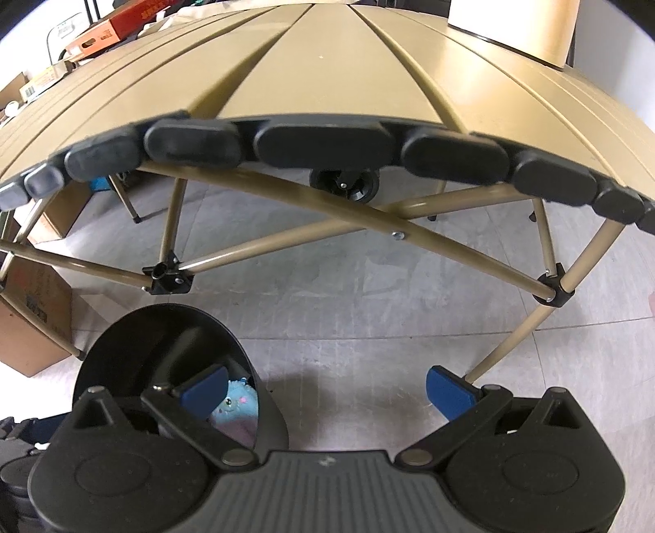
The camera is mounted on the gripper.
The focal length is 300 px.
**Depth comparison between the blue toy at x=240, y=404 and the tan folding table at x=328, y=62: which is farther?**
The blue toy.

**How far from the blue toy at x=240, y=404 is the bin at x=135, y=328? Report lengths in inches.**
7.1 inches.

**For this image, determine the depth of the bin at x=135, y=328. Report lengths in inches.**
11.6 inches.

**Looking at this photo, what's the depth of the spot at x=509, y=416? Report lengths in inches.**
3.0 inches.

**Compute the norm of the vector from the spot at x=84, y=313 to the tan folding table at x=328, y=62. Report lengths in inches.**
32.1 inches.

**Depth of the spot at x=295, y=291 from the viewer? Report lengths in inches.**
24.5 inches.

